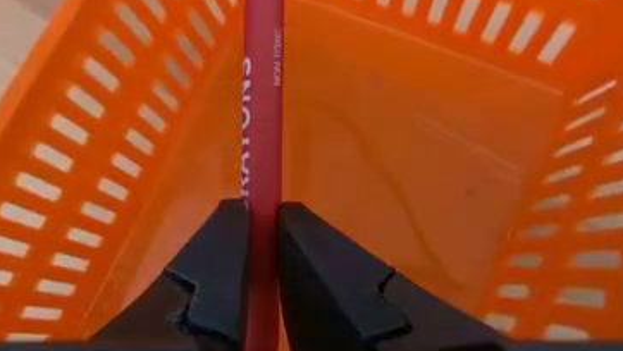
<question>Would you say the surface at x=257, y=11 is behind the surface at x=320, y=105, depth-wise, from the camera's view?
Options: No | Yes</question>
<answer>No</answer>
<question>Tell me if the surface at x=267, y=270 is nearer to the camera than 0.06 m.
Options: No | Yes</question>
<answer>No</answer>
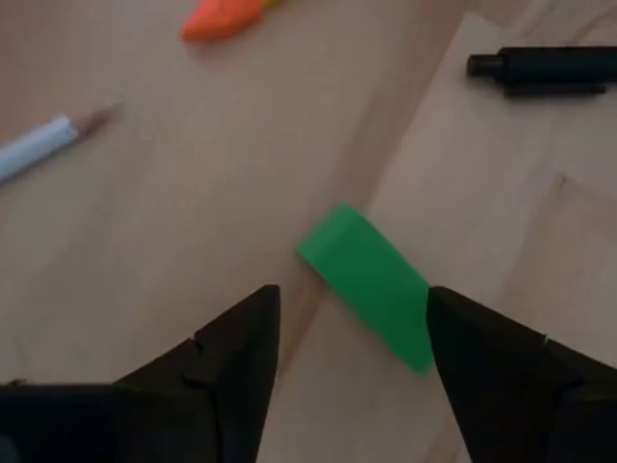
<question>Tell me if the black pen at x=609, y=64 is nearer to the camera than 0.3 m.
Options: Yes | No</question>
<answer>Yes</answer>
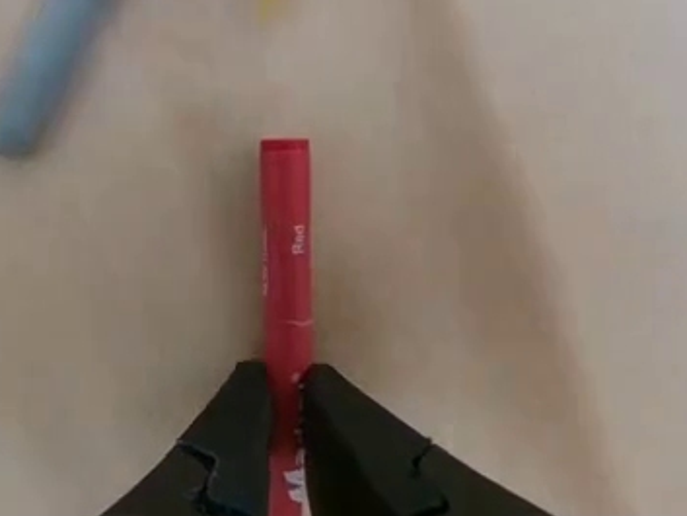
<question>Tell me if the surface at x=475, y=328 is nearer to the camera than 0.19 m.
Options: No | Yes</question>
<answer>Yes</answer>
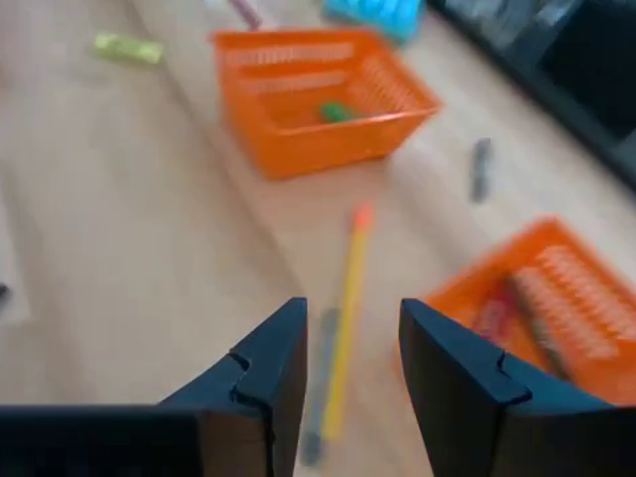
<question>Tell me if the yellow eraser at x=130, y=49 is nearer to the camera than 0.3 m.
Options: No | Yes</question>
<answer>No</answer>
